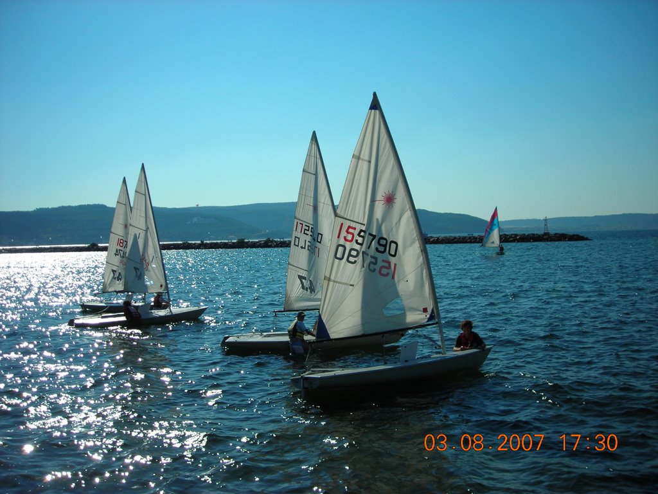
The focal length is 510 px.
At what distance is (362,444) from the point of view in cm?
1154

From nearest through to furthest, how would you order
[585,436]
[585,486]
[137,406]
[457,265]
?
[585,486] < [585,436] < [137,406] < [457,265]

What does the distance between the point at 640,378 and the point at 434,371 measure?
6120 millimetres

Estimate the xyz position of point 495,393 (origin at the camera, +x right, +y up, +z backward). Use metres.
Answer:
(4.77, -4.22, -14.55)

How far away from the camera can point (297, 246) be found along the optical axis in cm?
2198

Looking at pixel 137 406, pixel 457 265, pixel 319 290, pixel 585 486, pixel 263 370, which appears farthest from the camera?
pixel 457 265

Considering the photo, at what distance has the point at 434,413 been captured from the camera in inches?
523

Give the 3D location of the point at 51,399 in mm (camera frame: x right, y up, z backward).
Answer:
(-8389, -4587, -15297)

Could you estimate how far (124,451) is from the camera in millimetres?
11367

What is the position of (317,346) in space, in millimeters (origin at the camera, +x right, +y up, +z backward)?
(-444, -3924, -20031)

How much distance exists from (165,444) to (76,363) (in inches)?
402

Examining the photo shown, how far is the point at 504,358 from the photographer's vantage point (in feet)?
60.1

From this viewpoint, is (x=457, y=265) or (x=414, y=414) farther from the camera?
(x=457, y=265)

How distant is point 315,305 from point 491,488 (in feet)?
41.8

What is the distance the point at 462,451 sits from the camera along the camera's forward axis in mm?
11078

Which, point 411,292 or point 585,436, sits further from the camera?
point 411,292

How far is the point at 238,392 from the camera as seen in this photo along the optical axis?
1568cm

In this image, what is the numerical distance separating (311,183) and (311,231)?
204cm

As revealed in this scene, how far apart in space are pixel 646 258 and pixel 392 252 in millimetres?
60046

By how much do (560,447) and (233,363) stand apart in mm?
11911

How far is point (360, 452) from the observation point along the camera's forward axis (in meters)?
11.1

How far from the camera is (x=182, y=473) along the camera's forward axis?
10328 millimetres
